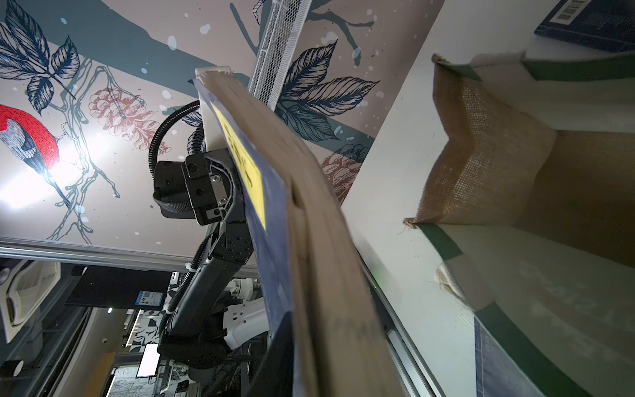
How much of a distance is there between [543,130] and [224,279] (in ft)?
1.574

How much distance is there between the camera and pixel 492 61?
0.559 feet

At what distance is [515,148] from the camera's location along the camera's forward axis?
0.238m

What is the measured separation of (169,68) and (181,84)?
0.116ft

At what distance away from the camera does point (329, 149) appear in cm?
70.8

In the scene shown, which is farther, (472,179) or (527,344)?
(472,179)

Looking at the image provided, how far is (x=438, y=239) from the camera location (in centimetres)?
20.3

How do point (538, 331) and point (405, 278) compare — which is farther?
point (405, 278)

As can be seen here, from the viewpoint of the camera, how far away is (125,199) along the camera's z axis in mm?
599

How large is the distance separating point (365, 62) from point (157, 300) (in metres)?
0.945

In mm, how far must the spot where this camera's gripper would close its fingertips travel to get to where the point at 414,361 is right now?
445

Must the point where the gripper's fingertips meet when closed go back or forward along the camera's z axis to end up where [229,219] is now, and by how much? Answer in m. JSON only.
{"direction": "forward", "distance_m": 0.139}

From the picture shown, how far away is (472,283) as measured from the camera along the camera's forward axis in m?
0.181

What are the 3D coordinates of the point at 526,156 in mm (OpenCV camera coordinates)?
(238, -41, 249)

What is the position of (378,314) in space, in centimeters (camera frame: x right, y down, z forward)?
(13.2, 22.8, 46.2)

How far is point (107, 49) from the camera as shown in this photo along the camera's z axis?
459 millimetres

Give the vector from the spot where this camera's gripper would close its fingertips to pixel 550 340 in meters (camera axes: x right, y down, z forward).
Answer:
(0.174, 0.050, 0.070)

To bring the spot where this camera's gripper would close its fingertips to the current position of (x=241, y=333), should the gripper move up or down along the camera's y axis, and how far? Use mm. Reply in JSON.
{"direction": "down", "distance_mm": 184}

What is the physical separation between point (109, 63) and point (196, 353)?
0.571 m

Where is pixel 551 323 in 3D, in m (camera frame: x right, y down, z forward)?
(0.190, 0.095, 0.179)

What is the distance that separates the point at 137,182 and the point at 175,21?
37.5 cm

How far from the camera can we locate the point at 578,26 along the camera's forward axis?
0.309 meters

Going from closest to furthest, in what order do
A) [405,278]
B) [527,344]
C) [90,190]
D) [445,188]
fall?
[527,344], [445,188], [405,278], [90,190]

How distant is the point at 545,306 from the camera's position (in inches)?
7.53

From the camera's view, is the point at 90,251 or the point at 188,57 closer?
the point at 188,57

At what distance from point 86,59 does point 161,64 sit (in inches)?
5.31

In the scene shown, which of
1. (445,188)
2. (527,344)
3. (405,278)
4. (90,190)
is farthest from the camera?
(90,190)
